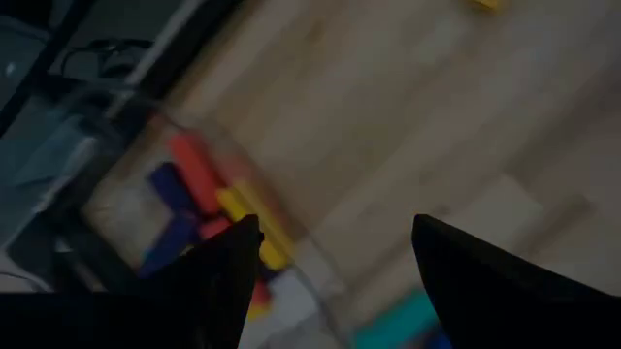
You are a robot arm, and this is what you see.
In the actual world, the spot at (342, 142) is how far from the spot at (277, 37)?
A) 20.2 cm
B) 10.5 cm
C) 5.5 cm
B) 10.5 cm
Estimate the real-world distance between the spot at (107, 180) and the spot at (507, 35).
A) 37.4 cm
B) 10.4 cm
C) 19.7 cm
A) 37.4 cm
i need the depth for the spot at (507, 35)
A) 13.1 cm
B) 23.3 cm
B) 23.3 cm
